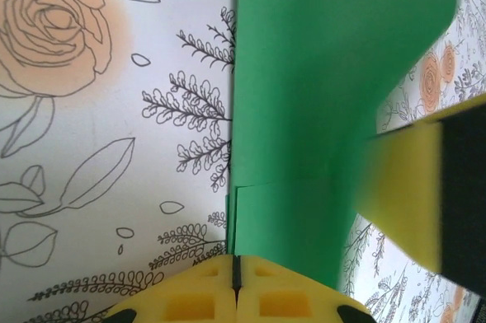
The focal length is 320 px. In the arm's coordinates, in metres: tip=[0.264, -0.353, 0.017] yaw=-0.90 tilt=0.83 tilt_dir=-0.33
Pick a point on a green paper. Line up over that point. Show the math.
Green paper: pixel (334, 29)
Where the gripper would land: (227, 267)
Error right in the image ≈ 0.053 m
Error up in the image ≈ 0.080 m
Image right, in the arm's axes = (cos(yaw), sin(yaw)) = (cos(-0.90), sin(-0.90)) = (0.622, -0.783)
Image up, in the arm's axes = (-sin(yaw), cos(yaw)) = (0.783, 0.622)
Move = error right · image right + error up · image up = 0.053 · (0.622, -0.783) + 0.080 · (0.783, 0.622) = (0.096, 0.008) m
Goal = tip + move = (0.264, -0.353) + (0.096, 0.008) = (0.360, -0.345) m
Distance to move = √(0.096² + 0.008²) = 0.096 m
Lined up to begin with (within 0.02 m)? 0.096 ≥ 0.02, so no
